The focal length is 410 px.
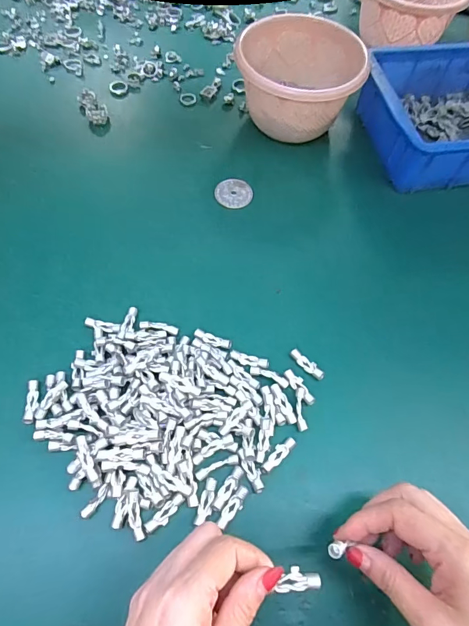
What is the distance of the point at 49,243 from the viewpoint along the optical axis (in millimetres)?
418

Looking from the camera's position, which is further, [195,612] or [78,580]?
[78,580]

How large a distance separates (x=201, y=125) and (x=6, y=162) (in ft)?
0.77

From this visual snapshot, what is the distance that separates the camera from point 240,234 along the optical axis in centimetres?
44.3

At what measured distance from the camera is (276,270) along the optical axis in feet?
1.39

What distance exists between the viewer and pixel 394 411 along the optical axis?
36.3 centimetres

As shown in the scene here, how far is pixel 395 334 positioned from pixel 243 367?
6.10 inches

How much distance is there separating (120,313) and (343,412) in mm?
223

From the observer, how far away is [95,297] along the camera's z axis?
395 millimetres

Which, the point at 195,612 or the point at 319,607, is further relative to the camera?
the point at 319,607

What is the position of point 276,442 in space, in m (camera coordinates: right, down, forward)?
(0.034, 0.106, 0.334)

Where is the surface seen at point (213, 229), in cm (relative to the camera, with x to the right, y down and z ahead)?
(-2.3, -9.1, 44.4)

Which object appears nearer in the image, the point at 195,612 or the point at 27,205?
the point at 195,612

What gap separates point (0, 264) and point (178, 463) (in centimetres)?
26.9

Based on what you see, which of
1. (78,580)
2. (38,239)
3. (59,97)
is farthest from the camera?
(59,97)

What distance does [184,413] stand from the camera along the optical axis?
32.4 cm

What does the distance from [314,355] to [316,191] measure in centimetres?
20.8

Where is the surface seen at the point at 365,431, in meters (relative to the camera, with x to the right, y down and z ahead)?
(0.113, 0.102, 0.351)

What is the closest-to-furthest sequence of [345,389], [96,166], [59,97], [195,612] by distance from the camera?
[195,612] → [345,389] → [96,166] → [59,97]

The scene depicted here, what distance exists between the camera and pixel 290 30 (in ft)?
1.62

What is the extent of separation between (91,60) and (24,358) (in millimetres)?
439

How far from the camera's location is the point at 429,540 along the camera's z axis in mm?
236

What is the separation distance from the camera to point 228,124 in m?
0.52
